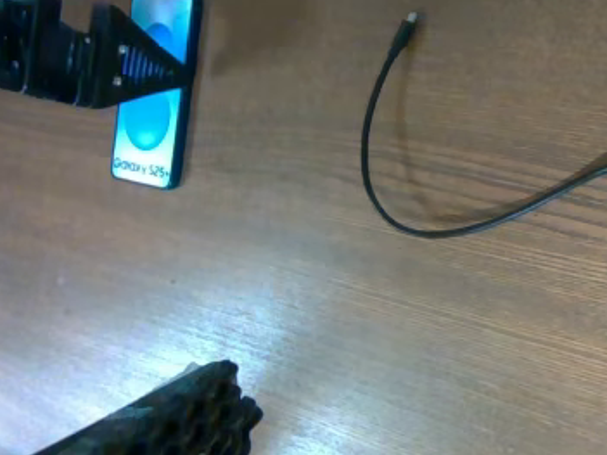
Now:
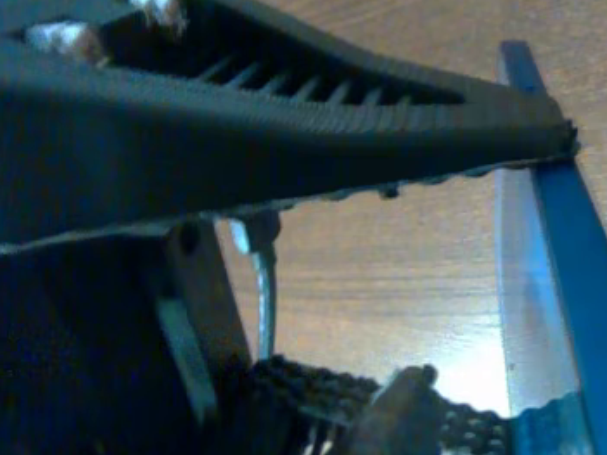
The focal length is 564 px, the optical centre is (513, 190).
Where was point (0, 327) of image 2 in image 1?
out of view
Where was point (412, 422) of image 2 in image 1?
on the gripper
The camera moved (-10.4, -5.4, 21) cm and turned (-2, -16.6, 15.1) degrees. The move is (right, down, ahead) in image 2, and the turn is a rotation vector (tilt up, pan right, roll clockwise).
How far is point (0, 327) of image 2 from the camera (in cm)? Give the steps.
Match in image 1: out of view, so can't triangulate
Estimated depth ~ 7.0 cm
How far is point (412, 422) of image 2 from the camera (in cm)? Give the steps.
Match in image 1: it moves with the camera, so can't triangulate
Estimated depth ~ 8.8 cm
